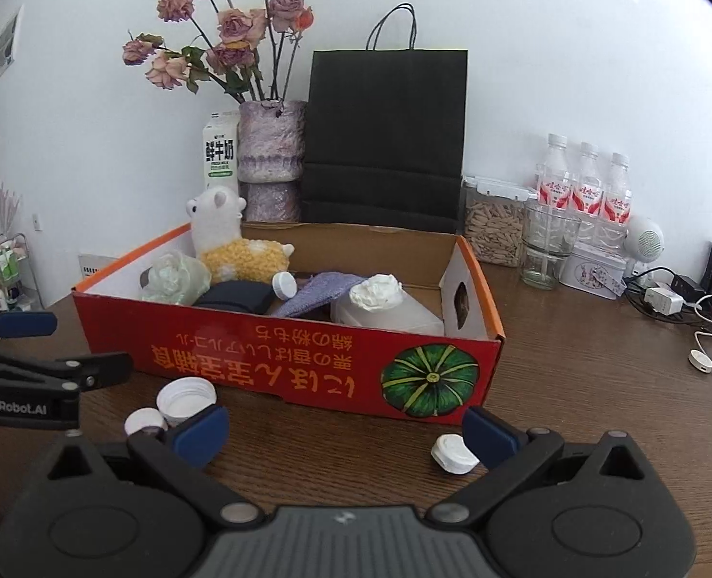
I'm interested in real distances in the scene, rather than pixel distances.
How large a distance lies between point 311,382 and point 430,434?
85 mm

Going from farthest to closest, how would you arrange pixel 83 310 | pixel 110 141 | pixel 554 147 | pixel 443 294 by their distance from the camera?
pixel 110 141, pixel 554 147, pixel 443 294, pixel 83 310

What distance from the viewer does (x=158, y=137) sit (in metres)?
0.749

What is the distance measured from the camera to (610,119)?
0.461 meters

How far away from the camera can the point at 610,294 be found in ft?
1.469

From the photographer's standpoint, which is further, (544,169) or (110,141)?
(110,141)

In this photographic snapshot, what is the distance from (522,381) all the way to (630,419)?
10.8cm

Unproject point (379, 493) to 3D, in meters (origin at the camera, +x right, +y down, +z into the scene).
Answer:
(0.013, 0.111, 0.173)

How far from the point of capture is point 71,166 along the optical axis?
34.75 inches

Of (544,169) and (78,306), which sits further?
(544,169)

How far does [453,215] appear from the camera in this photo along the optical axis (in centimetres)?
51.6

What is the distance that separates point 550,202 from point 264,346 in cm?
49.9

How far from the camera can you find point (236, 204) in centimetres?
36.3

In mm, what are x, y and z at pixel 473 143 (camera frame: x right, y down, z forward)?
(205, -257, 568)

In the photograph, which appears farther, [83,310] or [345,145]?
[345,145]

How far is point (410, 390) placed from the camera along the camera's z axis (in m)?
0.213

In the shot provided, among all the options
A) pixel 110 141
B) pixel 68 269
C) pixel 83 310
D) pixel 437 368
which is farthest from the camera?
pixel 68 269

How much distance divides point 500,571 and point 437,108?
53.5 centimetres

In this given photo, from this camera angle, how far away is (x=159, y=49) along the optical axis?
500 millimetres

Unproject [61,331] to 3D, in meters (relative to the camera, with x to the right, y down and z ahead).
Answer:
(-0.329, 0.039, 0.300)

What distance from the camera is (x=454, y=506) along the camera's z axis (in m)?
0.055

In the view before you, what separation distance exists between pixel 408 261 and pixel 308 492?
0.294 meters

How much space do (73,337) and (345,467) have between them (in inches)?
12.45
